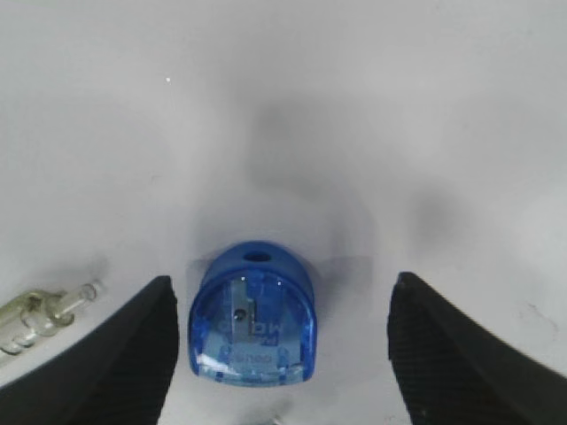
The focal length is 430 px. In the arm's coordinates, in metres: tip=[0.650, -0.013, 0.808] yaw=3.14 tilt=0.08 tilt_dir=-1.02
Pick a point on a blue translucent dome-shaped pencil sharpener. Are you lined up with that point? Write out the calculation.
Blue translucent dome-shaped pencil sharpener: at (252, 322)
Going straight down, the gripper lands at: (281, 287)
Gap right in the picture ≈ -0.008 m
Gap up in the picture ≈ -0.009 m
Picture right, in the arm's axes = (cos(yaw), sin(yaw)) = (cos(3.14), sin(3.14)) = (-1.000, 0.002)
Picture up, in the arm's axes = (-sin(yaw), cos(yaw)) = (-0.002, -1.000)
Move = gap right × picture right + gap up × picture up = -0.008 × (-1.000, 0.002) + (-0.009) × (-0.002, -1.000) = (0.008, 0.009) m
Goal = tip + move = (0.650, -0.013) + (0.008, 0.009) = (0.658, -0.004) m
Length of the move = √(0.008² + 0.009²) = 0.012 m
Lined up (within 0.02 m)? 0.012 < 0.02, so yes
